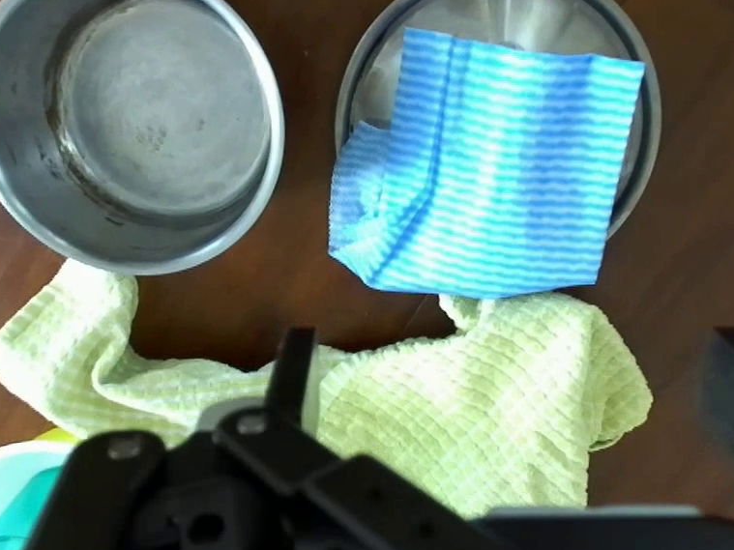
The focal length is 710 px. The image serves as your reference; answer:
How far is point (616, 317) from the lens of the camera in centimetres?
46.3

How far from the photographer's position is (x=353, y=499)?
0.090 metres

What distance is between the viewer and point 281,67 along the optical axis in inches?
16.45

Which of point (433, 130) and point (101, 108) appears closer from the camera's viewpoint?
point (433, 130)

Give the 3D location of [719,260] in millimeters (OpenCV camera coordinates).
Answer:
(224, -9, 449)

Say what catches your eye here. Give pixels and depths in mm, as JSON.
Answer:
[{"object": "steel pot", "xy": [160, 103], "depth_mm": 419}, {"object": "blue cloth", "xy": [513, 171], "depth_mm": 374}]

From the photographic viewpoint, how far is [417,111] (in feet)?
1.265

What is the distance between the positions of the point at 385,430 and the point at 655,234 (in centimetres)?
21.2

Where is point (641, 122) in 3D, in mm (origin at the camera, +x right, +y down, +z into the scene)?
(163, -91, 420)

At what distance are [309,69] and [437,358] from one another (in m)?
0.188

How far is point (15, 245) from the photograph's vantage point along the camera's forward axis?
1.490 ft

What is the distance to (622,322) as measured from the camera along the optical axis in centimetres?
46.4

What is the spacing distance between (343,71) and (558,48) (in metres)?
0.125

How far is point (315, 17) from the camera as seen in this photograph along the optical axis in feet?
1.342

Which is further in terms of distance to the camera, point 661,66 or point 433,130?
point 661,66

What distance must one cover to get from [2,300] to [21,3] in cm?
21.2

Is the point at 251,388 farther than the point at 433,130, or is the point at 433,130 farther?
the point at 251,388

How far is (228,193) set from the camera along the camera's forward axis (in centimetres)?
43.0
